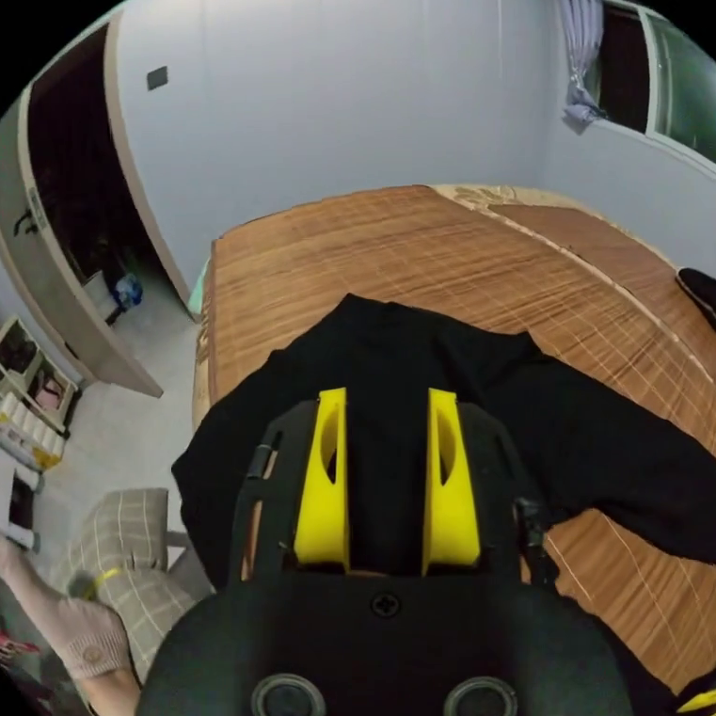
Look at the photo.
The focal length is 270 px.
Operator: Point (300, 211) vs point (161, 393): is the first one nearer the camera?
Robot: yep
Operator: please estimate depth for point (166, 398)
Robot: Approximately 129.6 centimetres.
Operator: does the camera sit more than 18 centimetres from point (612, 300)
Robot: yep
